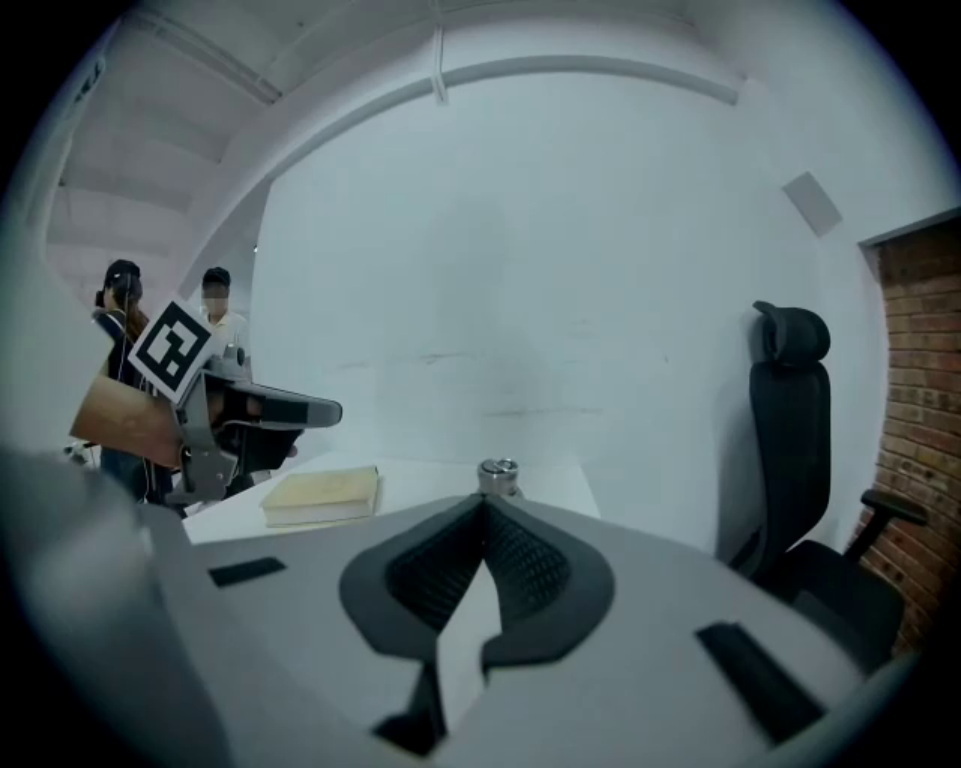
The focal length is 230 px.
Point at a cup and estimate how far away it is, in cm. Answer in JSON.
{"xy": [499, 476], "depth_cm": 27.2}
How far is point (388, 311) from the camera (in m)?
0.604
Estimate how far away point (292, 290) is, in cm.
70.0
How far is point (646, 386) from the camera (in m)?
0.476
